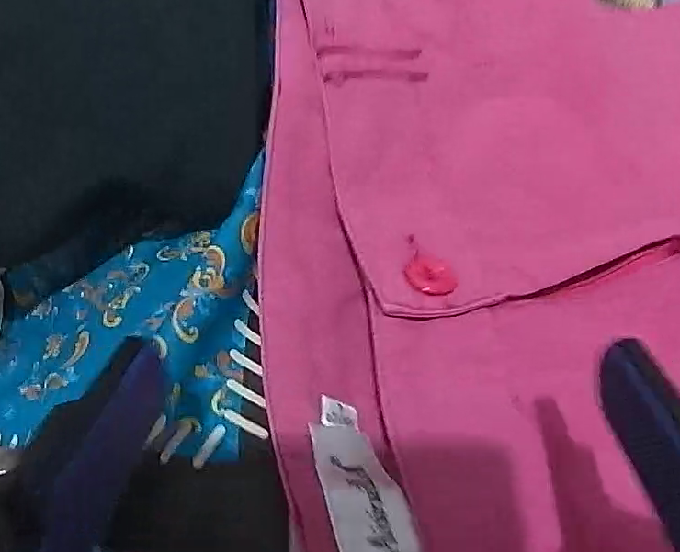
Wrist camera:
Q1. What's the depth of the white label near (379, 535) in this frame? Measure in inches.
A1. 4.9in

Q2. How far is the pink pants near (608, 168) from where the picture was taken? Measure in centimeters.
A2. 21.4cm

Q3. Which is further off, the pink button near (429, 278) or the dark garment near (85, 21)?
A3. the dark garment

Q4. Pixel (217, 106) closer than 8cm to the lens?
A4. no

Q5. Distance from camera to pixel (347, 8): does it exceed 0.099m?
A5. yes

